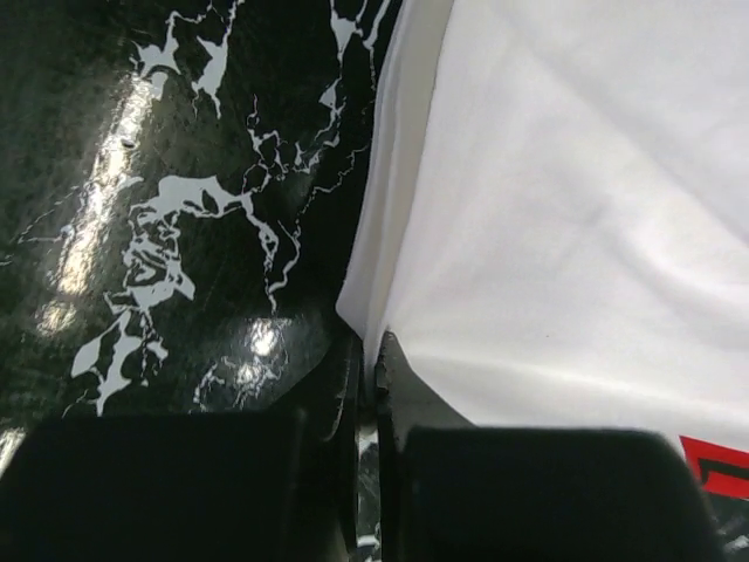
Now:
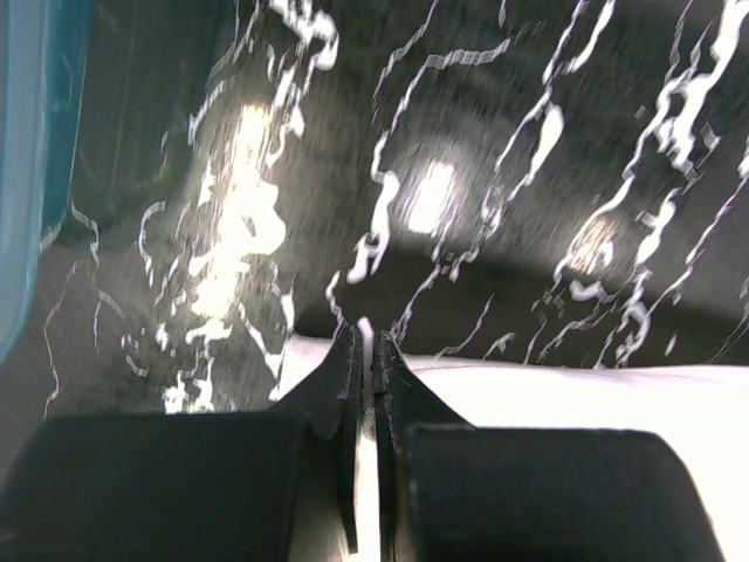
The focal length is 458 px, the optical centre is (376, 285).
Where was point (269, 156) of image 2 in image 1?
out of view
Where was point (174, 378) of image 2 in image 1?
[163, 24]
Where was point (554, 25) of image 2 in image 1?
out of view
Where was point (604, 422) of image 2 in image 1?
[730, 201]
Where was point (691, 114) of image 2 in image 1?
out of view
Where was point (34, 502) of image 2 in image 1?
on the gripper
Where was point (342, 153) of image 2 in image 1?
out of view
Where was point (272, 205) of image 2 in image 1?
out of view
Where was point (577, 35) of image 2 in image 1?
out of view
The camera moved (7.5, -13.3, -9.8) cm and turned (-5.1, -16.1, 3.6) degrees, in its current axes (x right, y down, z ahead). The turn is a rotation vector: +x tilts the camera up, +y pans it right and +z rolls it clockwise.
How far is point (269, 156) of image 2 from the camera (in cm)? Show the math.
Match in image 1: out of view, so can't triangulate
Depth ≈ 19.1 cm
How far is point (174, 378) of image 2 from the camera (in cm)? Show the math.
Match in image 1: (163, 24)
Lens distortion: small
Corrected for the turn = (163, 24) rotated by (5.1, 16.1, -3.6) degrees = (282, 4)
Shift in y = 4 - 378 = -374 px
Pixels from centre = 4 - 285 = -281 px
Depth = (focal length × move down - pixels from centre × move ahead) / shift = (458 × (-13.3) - (-281) × (-9.8)) / (-374) = (-6091.4 - 2753.8) / (-374) = -8845.2 / (-374) = 23.7 cm
